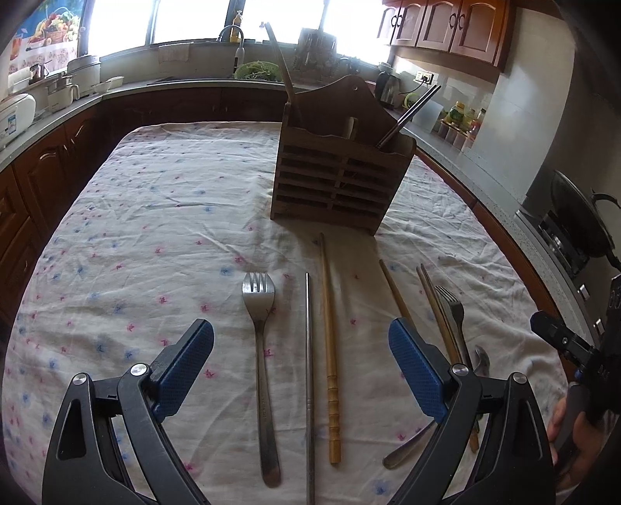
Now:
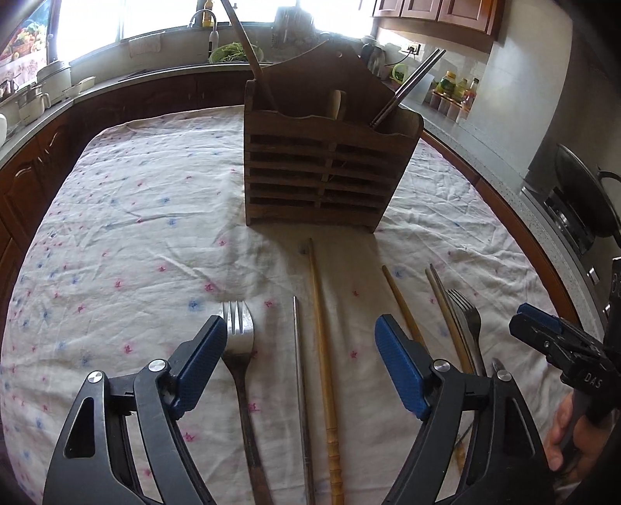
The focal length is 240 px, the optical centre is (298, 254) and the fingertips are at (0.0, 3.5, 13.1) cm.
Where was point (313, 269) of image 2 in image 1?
[323, 255]
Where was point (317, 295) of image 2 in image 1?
[325, 274]
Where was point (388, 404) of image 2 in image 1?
[382, 365]
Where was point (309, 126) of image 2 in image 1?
[328, 143]
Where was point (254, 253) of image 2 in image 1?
[276, 239]
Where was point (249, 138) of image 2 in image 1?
[282, 147]
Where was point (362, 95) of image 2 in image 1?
[371, 122]
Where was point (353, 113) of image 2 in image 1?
[363, 135]
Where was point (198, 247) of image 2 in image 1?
[231, 230]
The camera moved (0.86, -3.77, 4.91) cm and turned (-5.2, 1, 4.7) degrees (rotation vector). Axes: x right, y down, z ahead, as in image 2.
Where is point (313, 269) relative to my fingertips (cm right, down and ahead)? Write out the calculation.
Match in image 1: (323, 255)
Lens distortion: small
With the camera's turn undone = (323, 255) rotated by (5.2, -1, -4.7) degrees = (318, 231)
Disparity in y = 231 - 269 = -38 px
Pixels from centre = 231 - 254 = -23 px
Depth = (focal length * move down - pixels from centre * move ahead) / disparity = (240 * (-3.77) - (-23) * 4.91) / (-38) = (-904.8 - (-112.93)) / (-38) = -791.87 / (-38) = 20.8 cm
Right of the camera = (x - centre x) * depth / focal length = (313 - 298) * 20.8 / 240 = 1.3 cm
Down from the camera = (y - centre y) * depth / focal length = (269 - 254) * 20.8 / 240 = 1.3 cm
Offset = (right, down, depth) - fingertips = (1.3, 1.3, 20.8) - (0.0, 3.5, 13.1) = (1.3, -2.2, 7.7) cm
Between the fingers? no
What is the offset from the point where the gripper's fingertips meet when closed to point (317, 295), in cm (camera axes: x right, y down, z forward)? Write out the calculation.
Match in image 1: (325, 274)
Lens distortion: small
With the camera's turn undone = (325, 274) rotated by (5.2, -1, -4.7) degrees = (321, 250)
Disparity in y = 250 - 295 = -45 px
Pixels from centre = 250 - 254 = -4 px
Depth = (focal length * move down - pixels from centre * move ahead) / disparity = (240 * (-3.77) - (-4) * 4.91) / (-45) = (-904.8 - (-19.64)) / (-45) = -885.16 / (-45) = 19.7 cm
Right of the camera = (x - centre x) * depth / focal length = (317 - 298) * 19.7 / 240 = 1.6 cm
Down from the camera = (y - centre y) * depth / focal length = (295 - 254) * 19.7 / 240 = 3.4 cm
Offset = (right, down, depth) - fingertips = (1.6, 3.4, 19.7) - (0.0, 3.5, 13.1) = (1.6, -0.1, 6.6) cm
Between the fingers? no
